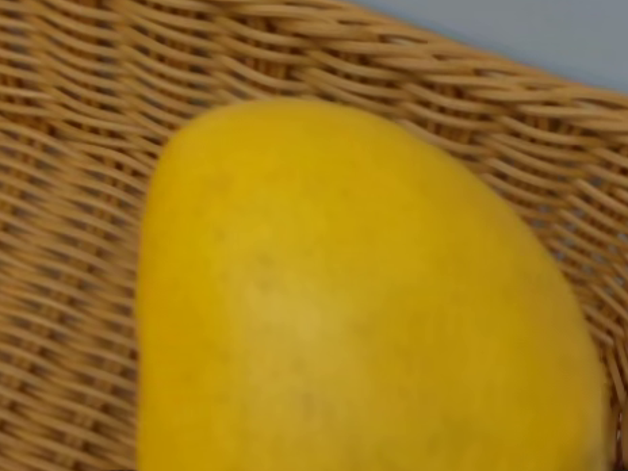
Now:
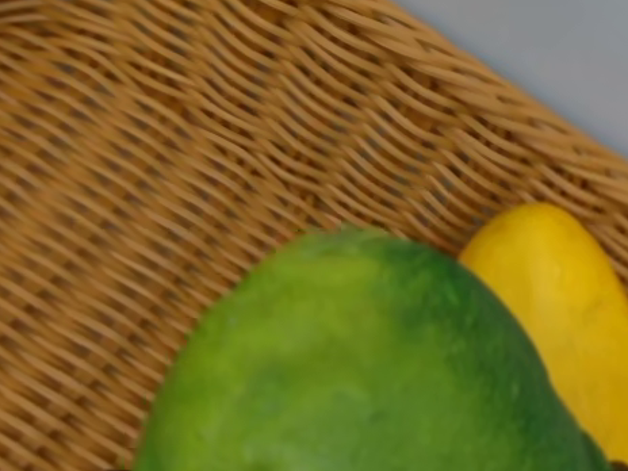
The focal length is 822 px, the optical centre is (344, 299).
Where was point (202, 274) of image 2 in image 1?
[99, 288]
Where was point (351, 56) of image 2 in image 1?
[180, 19]
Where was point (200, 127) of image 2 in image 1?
[71, 141]
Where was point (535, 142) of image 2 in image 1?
[392, 60]
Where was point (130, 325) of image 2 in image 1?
[30, 356]
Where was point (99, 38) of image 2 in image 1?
out of view
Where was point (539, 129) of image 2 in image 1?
[392, 44]
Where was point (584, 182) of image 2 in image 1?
[456, 89]
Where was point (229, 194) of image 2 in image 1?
[112, 201]
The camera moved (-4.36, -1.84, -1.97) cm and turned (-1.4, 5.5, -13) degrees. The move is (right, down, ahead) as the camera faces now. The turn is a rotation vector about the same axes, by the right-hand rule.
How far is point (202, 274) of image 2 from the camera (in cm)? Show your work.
Match in image 1: (99, 288)
Lens distortion: small
With the camera's turn undone = (99, 288) rotated by (1.4, -5.5, 13) degrees = (22, 201)
Shift in x = 22 - 202 = -180 px
Pixels from centre = 22 - 344 = -322 px
Depth = (focal length * move right - pixels from centre * move ahead) / shift = (822 * (-4.36) - (-322) * (-1.97)) / (-180) = (-3583.92 - 634.34) / (-180) = -4218.26 / (-180) = 23.4 cm
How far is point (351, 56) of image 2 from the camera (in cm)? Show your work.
Match in image 1: (180, 19)
Lens distortion: small
With the camera's turn undone = (180, 19) rotated by (1.4, -5.5, 13) degrees = (167, -49)
Shift in x = 167 - 351 = -184 px
Pixels from centre = 167 - 344 = -177 px
Depth = (focal length * move right - pixels from centre * move ahead) / shift = (822 * (-4.36) - (-177) * (-1.97)) / (-184) = (-3583.92 - 348.69) / (-184) = -3932.61 / (-184) = 21.4 cm
